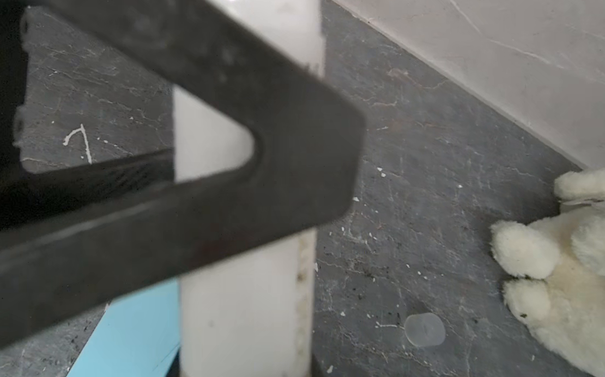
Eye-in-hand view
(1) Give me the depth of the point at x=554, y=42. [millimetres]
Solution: 511
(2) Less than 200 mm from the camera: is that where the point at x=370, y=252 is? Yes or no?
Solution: No
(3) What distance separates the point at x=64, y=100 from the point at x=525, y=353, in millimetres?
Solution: 517
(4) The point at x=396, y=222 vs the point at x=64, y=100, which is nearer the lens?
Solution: point at x=64, y=100
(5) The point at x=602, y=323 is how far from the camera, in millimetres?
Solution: 383
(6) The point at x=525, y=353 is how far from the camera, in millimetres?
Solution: 426
